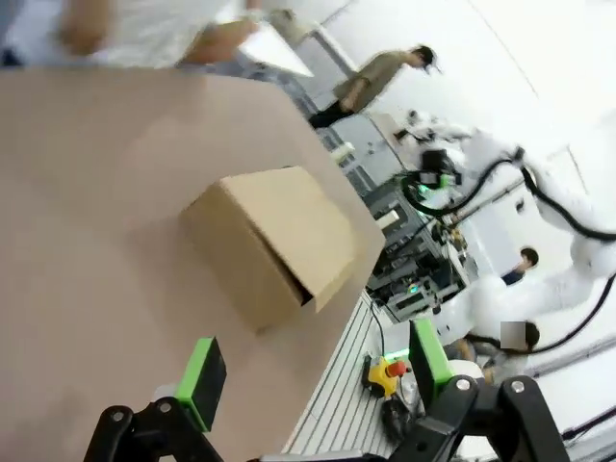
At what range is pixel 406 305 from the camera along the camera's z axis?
9.118ft

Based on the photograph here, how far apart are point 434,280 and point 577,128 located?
2.79m

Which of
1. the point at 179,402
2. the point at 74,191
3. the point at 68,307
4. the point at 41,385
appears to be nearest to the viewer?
the point at 179,402

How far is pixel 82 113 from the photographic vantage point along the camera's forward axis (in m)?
0.37

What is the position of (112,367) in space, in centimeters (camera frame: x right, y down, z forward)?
(-17.8, 11.9, 26.8)

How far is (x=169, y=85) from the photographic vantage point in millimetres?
561

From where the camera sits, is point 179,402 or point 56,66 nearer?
point 179,402

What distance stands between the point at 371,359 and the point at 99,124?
0.83 meters

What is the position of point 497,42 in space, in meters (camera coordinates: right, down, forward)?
(2.223, -2.273, 3.235)

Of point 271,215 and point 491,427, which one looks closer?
point 491,427

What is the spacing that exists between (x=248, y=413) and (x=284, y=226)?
0.24 m

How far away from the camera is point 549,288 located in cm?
74.1

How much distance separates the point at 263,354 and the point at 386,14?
4330 mm

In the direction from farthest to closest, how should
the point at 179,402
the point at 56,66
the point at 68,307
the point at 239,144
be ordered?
the point at 239,144, the point at 56,66, the point at 68,307, the point at 179,402

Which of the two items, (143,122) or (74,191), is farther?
(143,122)

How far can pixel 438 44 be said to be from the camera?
349.8cm

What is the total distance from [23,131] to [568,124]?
4685 mm

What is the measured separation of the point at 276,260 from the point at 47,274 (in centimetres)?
25.2

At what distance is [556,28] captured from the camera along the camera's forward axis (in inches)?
112.54

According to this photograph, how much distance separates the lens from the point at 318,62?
396.9 cm

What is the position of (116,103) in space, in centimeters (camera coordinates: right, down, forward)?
(-27.8, -19.3, 43.1)

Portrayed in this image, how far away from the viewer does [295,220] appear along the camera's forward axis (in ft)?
1.57

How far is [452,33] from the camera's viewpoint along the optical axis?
11.104ft
